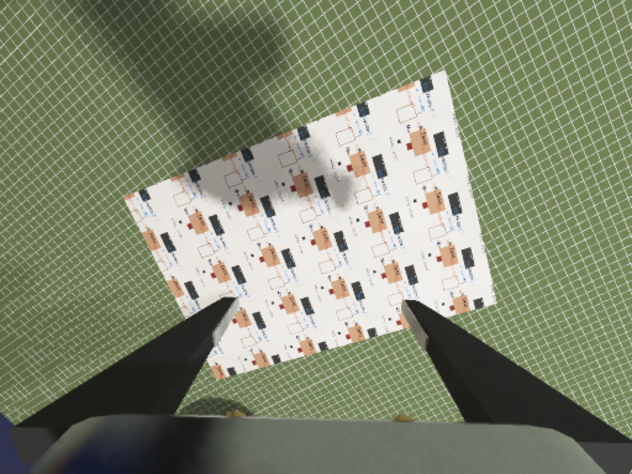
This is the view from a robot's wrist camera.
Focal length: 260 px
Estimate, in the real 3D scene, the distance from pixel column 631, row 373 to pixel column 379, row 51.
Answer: roughly 38.6 cm
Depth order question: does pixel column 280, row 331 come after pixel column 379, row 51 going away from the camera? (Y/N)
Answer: Y
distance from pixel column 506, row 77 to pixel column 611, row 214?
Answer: roughly 14.9 cm
